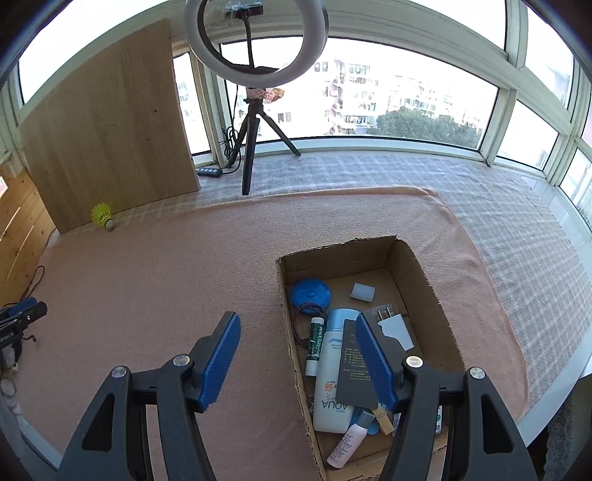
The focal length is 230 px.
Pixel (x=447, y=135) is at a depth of 55.1 centimetres.
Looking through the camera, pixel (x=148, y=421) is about 19.1 centimetres away.
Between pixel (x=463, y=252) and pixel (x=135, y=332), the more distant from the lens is pixel (x=463, y=252).
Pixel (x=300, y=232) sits 37.3 centimetres from the camera.
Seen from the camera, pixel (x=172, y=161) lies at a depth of 40.2 centimetres.
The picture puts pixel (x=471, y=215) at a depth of 40.1 centimetres.
